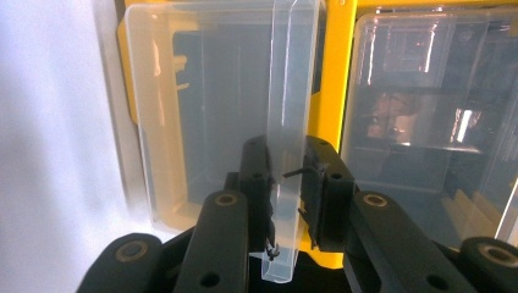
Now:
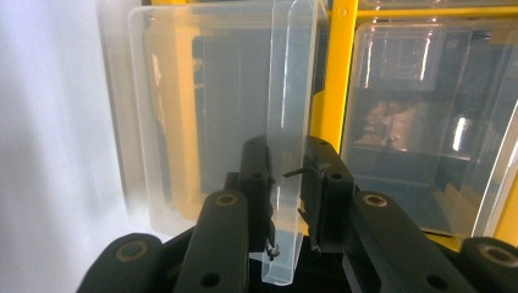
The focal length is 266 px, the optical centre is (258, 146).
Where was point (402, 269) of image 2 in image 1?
on the gripper
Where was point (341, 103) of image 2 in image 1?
[340, 101]
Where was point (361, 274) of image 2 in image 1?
on the gripper
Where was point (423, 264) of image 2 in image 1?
on the gripper
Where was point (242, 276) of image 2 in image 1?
on the gripper
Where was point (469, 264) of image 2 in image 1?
on the gripper
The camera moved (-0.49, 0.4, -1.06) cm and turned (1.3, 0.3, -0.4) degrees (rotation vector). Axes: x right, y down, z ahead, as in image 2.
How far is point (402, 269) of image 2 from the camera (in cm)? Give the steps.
Same point in image 1: it moves with the camera, so can't triangulate
Depth ≈ 4.9 cm
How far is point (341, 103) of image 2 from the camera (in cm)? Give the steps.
Same point in image 1: (340, 101)
Lens distortion: small
Without the rotation = (340, 101) rotated by (-1.3, -0.3, 0.4) degrees = (338, 108)
Parallax in y = 108 - 103 = 5 px, too small to triangulate
Depth ≈ 14.3 cm
